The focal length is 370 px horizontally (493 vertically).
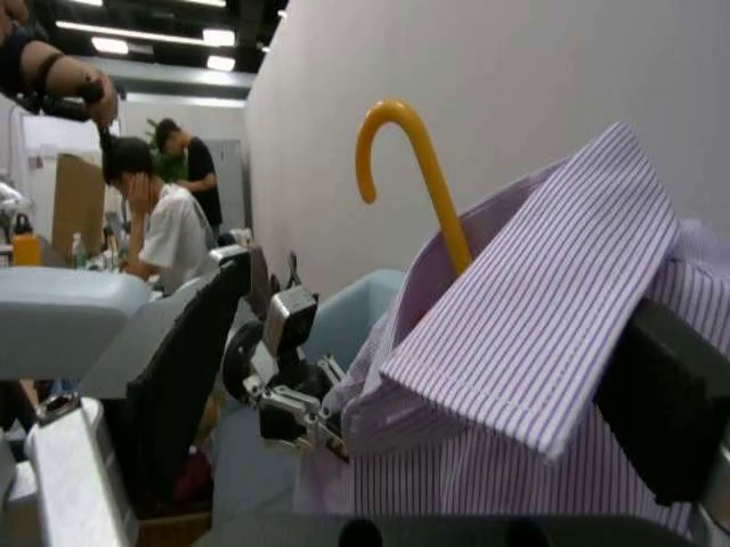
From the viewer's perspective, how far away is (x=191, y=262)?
171.2 centimetres

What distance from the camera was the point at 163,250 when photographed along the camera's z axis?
160.5 centimetres

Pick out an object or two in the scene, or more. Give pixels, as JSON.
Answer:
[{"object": "collar", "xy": [535, 331]}, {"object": "hanger hook", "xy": [429, 155]}]

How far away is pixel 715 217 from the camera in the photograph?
0.558 m

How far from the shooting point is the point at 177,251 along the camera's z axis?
5.439ft

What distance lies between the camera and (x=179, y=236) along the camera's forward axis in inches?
65.19

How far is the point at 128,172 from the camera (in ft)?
5.296

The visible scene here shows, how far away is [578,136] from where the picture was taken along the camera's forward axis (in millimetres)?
744
